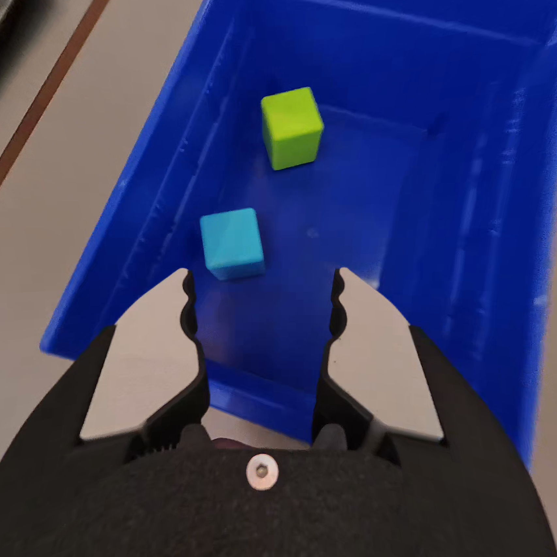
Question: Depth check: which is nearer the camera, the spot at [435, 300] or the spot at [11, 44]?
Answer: The spot at [435, 300]

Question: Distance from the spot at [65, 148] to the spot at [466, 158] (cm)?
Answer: 36.2 cm

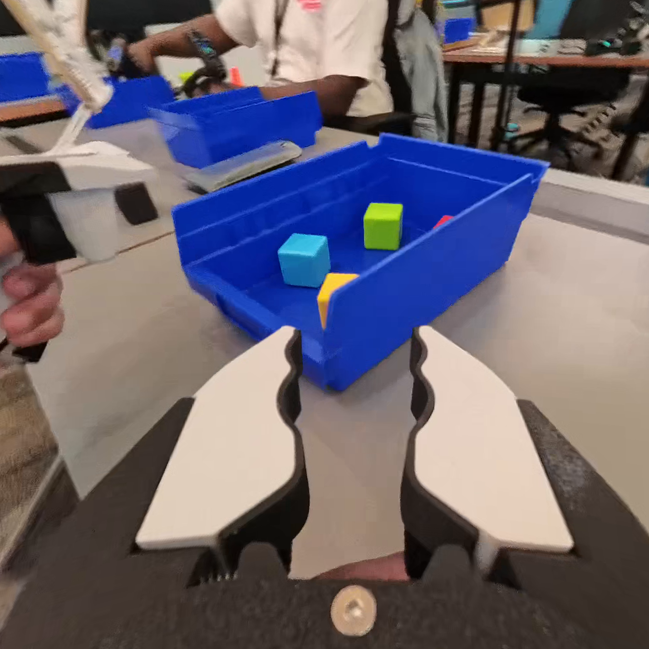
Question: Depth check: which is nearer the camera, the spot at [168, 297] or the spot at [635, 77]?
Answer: The spot at [168, 297]

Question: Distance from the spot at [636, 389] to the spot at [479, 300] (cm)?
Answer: 15.3 cm

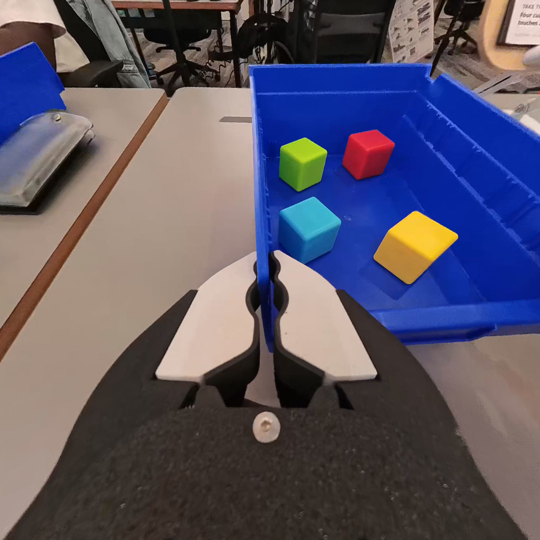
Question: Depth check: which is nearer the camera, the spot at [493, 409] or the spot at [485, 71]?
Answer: The spot at [493, 409]

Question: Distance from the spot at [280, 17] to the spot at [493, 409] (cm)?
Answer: 240.5 cm

